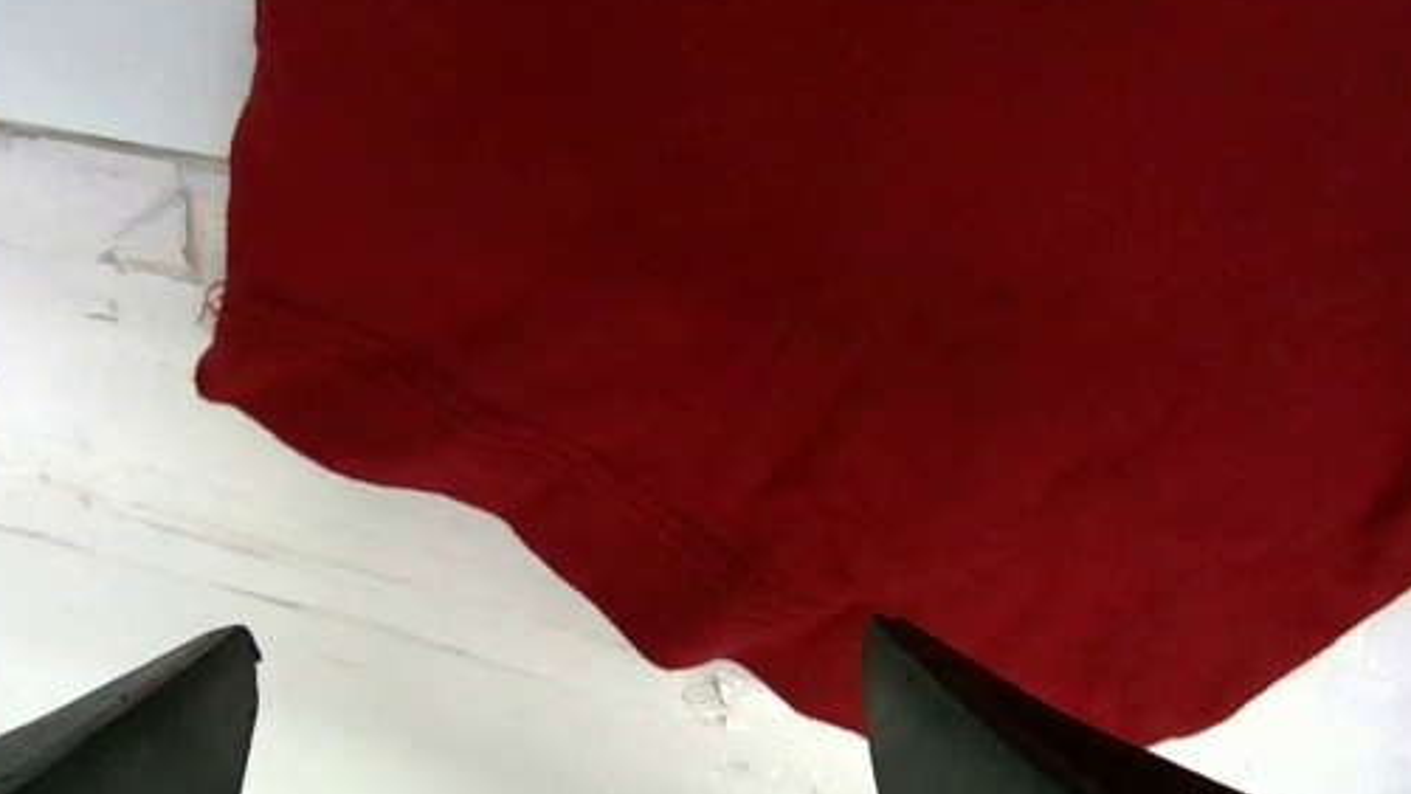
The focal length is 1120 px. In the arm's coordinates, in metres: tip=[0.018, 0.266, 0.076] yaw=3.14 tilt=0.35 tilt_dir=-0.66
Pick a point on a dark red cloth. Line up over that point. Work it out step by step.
Dark red cloth: at (944, 226)
Spot straight below the gripper: (644, 458)
Offset right in the image ≈ 0.041 m
Offset up in the image ≈ 0.043 m
Image right, in the arm's axes = (cos(yaw), sin(yaw)) = (cos(3.14), sin(3.14)) = (-1.000, 0.002)
Image up, in the arm's axes = (-sin(yaw), cos(yaw)) = (-0.002, -1.000)
Move = offset right * image right + offset up * image up = 0.041 * (-1.000, 0.002) + 0.043 * (-0.002, -1.000) = (-0.041, -0.043) m
Target = tip + move = (0.018, 0.266) + (-0.041, -0.043) = (-0.023, 0.223) m
Distance to move = sqrt((-0.041)^2 + (-0.043)^2) = 0.059 m
Already lined up (within 0.02 m)? 0.059 >= 0.02, so no
